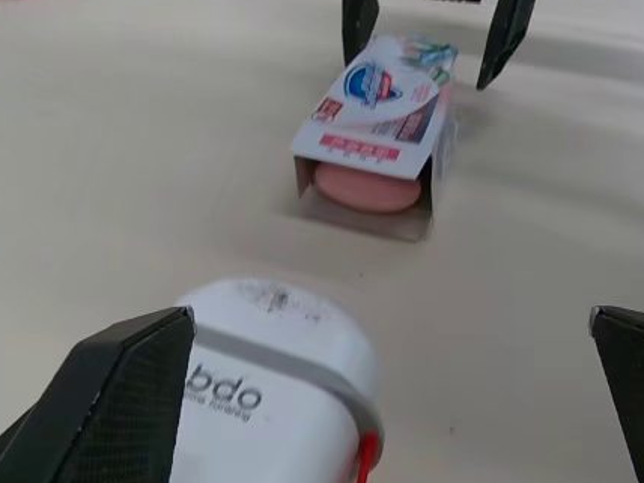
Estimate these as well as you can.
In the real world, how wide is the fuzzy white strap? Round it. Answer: not found
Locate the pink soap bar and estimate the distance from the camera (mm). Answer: (372, 188), 248 mm
